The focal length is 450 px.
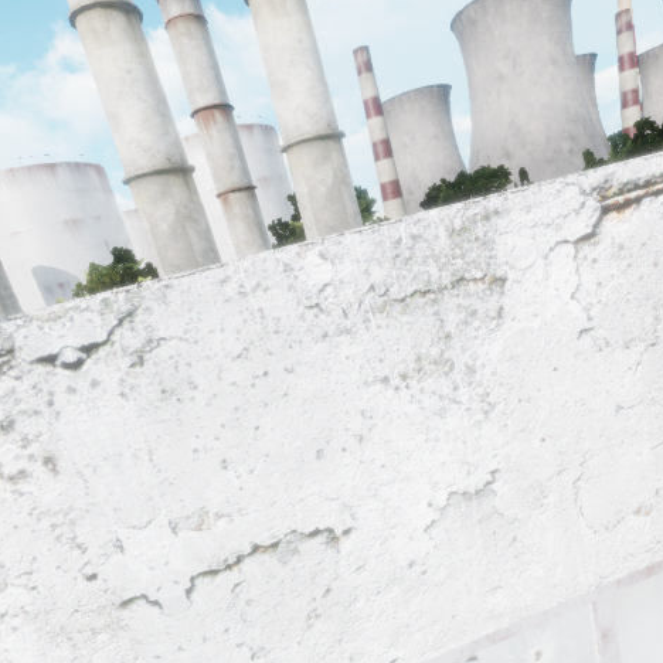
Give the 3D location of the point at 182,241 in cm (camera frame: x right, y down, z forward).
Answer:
(-634, -381, 2010)

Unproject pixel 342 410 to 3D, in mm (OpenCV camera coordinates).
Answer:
(65, 446, 2531)

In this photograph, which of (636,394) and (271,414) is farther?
(636,394)

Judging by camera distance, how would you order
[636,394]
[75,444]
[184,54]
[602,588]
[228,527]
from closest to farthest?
[75,444] → [228,527] → [636,394] → [602,588] → [184,54]

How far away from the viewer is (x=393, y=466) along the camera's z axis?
264 cm

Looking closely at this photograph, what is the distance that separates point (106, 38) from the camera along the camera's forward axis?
61.2ft

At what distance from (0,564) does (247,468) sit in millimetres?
1294

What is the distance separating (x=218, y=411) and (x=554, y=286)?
2.05 m

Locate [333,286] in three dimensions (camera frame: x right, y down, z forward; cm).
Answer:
(2, -23, 241)

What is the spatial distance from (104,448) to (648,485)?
3.45 meters

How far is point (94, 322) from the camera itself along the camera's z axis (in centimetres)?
226

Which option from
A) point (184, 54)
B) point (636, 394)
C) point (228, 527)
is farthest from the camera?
point (184, 54)

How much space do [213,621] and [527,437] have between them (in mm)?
2177

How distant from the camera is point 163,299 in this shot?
229cm

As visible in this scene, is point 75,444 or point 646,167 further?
point 646,167

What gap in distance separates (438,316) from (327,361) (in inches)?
26.5

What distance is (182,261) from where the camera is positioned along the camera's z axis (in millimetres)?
20192

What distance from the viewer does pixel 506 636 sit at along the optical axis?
3043 mm

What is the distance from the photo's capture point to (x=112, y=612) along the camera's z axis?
2508 mm

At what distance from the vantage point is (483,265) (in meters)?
2.53

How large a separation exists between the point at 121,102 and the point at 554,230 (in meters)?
20.9

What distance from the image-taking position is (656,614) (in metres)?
7.72

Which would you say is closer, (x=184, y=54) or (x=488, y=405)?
(x=488, y=405)
